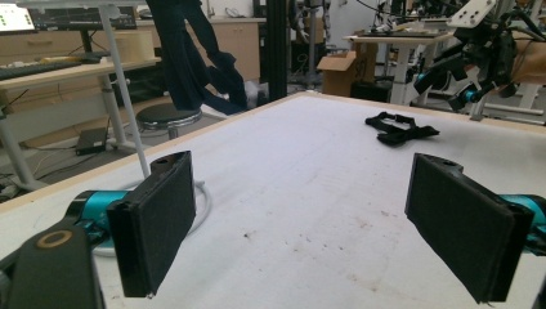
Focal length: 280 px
The lit monitor @ (16, 17) is at a depth of 51.0 in.
The depth offset of pixel (92, 126) relative to pixel (397, 46) is 16.1 in.
In this image, the depth of pixel (420, 89) is roughly 19.1 in.
From the viewpoint of this photo, pixel (85, 153) is 76.8 in away.
Looking through the camera, pixel (265, 277) is about 8.9 in away.
Measured from the camera, pixel (7, 218) is 11.9 in away.
The distance between the lens and pixel (260, 170) is 15.2 in.
